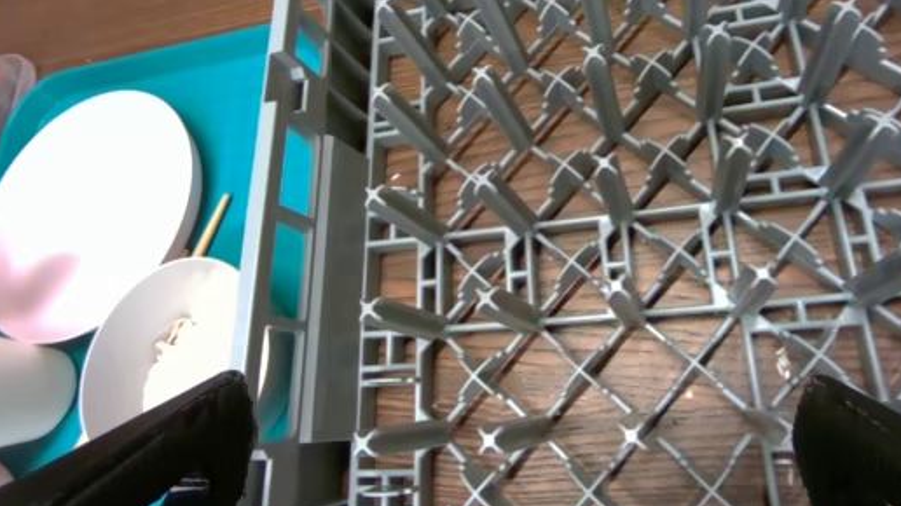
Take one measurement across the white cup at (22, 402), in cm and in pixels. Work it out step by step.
Real span ≈ 6.0 cm
Opposite edges: (22, 344), (22, 440)
Span in pixels = 440 − 344 = 96 px
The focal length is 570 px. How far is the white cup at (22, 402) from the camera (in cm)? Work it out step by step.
Distance from the camera = focal length × real span / span in pixels = 570 × 6.0 / 96 = 35.6 cm
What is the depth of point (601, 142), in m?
0.323
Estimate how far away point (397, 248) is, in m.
0.340
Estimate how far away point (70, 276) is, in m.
0.398
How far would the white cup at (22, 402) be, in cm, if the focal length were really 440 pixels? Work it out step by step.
Distance from the camera = focal length × real span / span in pixels = 440 × 6.0 / 96 = 27.5 cm
